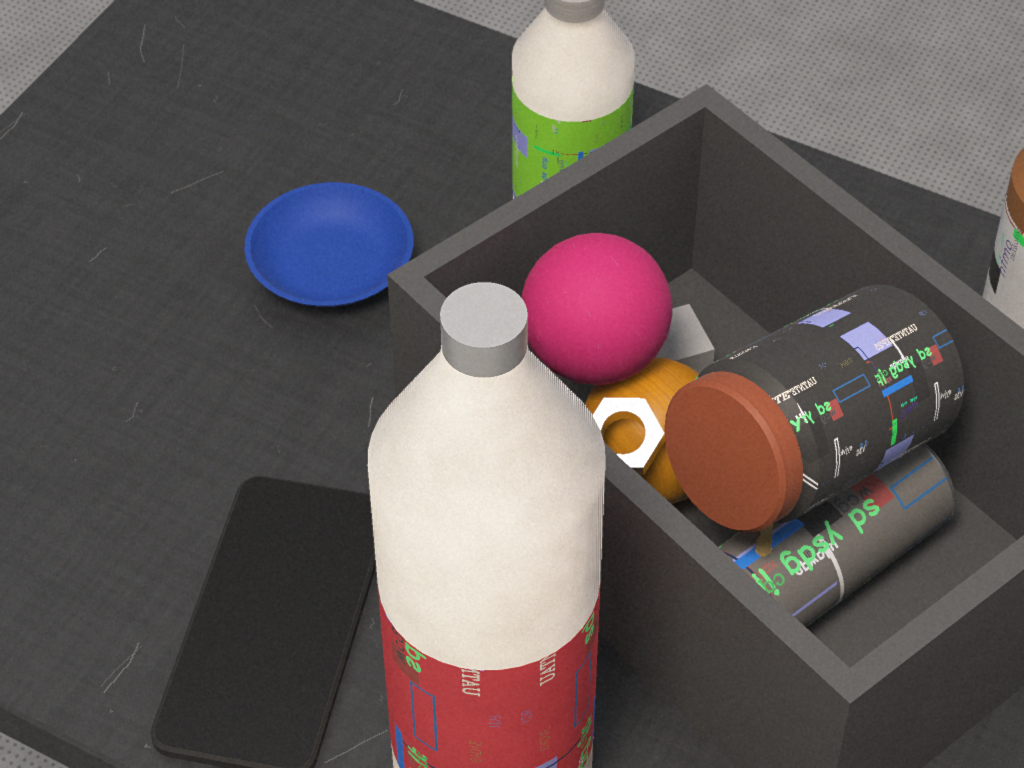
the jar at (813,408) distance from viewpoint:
980 millimeters
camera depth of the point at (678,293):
1210 millimeters
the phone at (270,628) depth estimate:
1070 millimeters
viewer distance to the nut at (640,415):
1053 millimeters
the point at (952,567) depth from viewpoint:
1097 millimeters
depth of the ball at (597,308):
1039 millimeters
